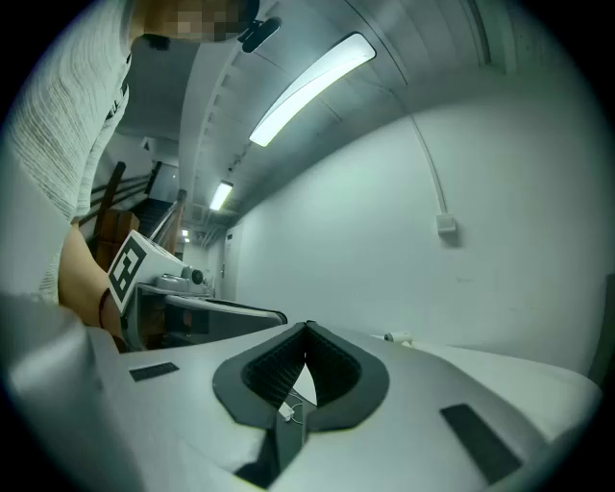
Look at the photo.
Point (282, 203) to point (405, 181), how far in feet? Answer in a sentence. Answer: Measured point to point, point (282, 203) and point (405, 181) are 4.2 ft apart.
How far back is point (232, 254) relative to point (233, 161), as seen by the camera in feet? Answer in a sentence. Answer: Seen from the camera, point (232, 254) lies further off than point (233, 161) by about 2.9 ft.
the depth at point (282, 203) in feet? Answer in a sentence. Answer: From the lens, point (282, 203) is about 5.4 ft away.
